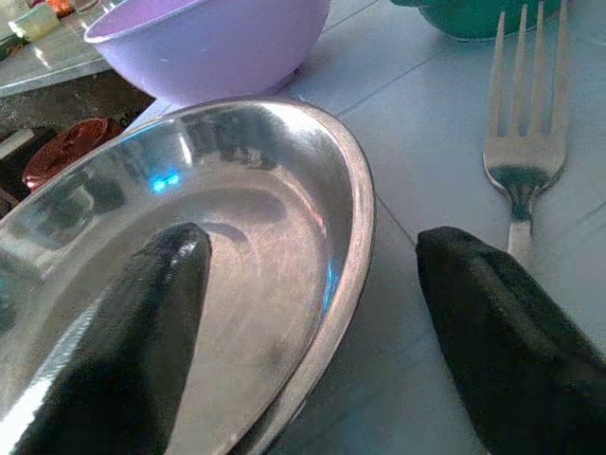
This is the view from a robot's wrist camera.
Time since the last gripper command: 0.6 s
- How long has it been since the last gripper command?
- It has been 0.6 s since the last gripper command.
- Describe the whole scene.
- A shiny metal dish sits in the foreground between two dark gripper fingers, with a metal fork off to the right. Behind them are a purple bowl and part of a green container. A counter with some items on it is visible in the upper left.
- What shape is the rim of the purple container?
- Round
- For this image, determine the depth of point (42,215). Report lengths in m.
- 0.175 meters.
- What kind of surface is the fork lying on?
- A pale bluish-grey surface with thin lines
